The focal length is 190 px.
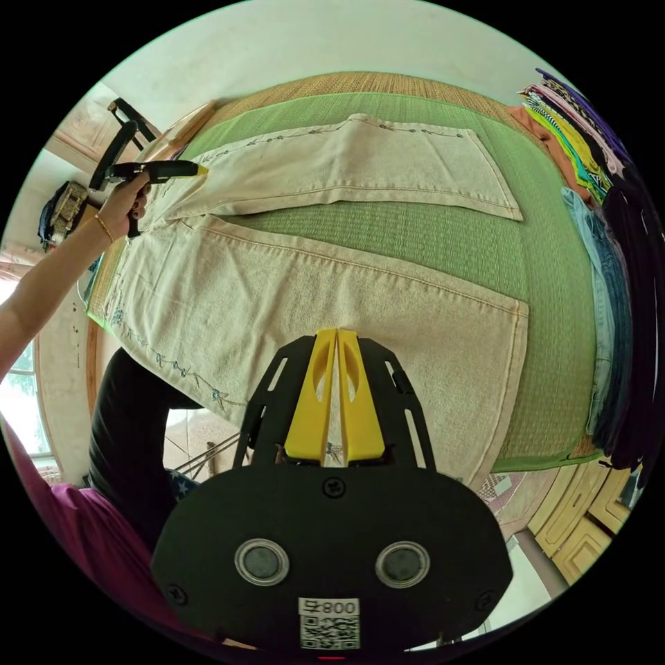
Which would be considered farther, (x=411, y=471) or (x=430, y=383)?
(x=430, y=383)

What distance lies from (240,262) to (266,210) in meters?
0.071

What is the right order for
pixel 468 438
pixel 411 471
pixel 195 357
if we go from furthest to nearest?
pixel 195 357 → pixel 468 438 → pixel 411 471

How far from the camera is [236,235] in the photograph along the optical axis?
7.87 inches

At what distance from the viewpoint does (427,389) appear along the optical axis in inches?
6.02

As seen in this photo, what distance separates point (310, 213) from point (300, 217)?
12 millimetres

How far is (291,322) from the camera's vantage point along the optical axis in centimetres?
18.0

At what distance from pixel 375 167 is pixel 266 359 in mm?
252

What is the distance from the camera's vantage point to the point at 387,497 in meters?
0.042

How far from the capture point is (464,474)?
0.138 m

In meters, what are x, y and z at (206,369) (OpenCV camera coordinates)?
(-0.149, 0.034, 0.194)

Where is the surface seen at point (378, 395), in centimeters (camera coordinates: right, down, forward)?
(1.8, 2.3, 7.8)

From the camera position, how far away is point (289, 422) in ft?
0.222

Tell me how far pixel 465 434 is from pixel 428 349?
3.46 inches

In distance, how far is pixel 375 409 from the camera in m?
0.073

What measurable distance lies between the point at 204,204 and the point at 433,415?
15.34 inches

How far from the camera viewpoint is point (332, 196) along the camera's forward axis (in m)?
0.183

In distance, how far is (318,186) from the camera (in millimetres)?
186

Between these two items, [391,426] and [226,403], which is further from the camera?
[226,403]

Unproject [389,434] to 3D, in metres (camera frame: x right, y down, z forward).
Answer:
(0.019, 0.034, 0.065)

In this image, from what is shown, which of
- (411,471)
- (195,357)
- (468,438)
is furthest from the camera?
(195,357)

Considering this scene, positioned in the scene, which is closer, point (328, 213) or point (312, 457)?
point (312, 457)

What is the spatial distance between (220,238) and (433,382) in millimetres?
284
